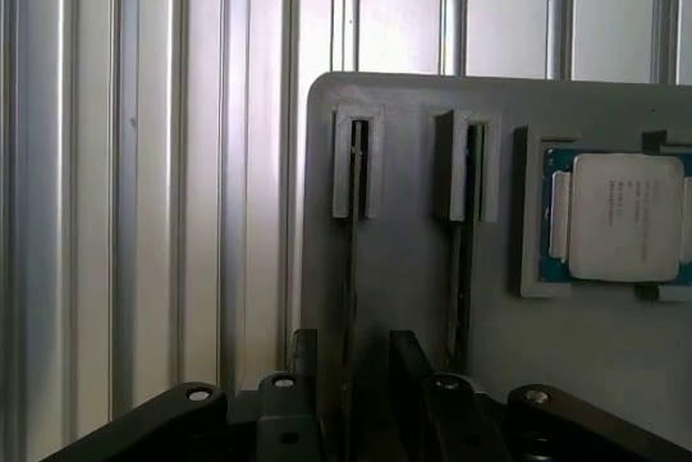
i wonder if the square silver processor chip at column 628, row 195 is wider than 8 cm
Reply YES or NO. NO.
